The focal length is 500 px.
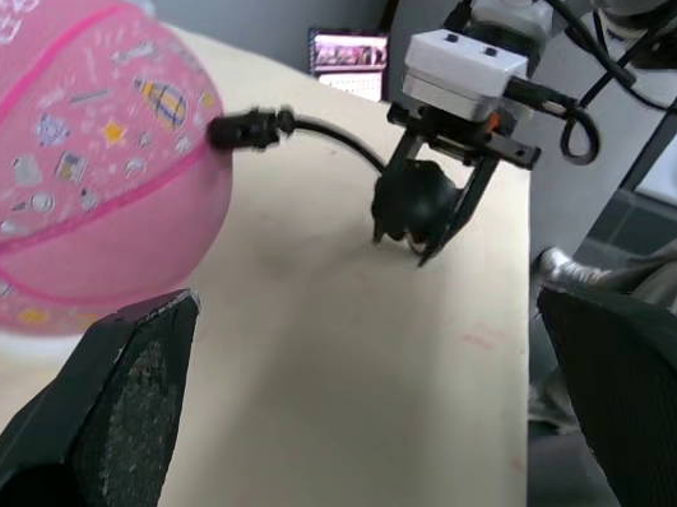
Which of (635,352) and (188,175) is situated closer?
(635,352)

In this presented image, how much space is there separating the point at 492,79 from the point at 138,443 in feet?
0.733

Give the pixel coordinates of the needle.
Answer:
(247, 129)

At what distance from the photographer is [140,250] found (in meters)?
0.217

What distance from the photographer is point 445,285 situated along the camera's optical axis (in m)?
0.408

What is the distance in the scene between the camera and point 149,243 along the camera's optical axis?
0.717 feet

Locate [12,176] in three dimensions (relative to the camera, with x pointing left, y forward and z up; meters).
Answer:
(0.114, 0.171, 0.027)

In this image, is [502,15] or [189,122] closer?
[189,122]

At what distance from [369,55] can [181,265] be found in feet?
3.650

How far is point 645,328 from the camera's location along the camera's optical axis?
0.075m

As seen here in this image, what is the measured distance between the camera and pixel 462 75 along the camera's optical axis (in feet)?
0.792

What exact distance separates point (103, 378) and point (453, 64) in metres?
0.224

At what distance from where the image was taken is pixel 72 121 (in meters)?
0.179

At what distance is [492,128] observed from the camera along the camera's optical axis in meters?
0.293

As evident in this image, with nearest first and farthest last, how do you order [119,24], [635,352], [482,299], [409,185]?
[635,352], [119,24], [409,185], [482,299]

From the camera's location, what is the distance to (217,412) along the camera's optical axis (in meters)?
0.257

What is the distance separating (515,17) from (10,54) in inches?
9.81

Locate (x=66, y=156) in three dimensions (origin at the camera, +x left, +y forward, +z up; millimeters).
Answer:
(99, 180, 36)
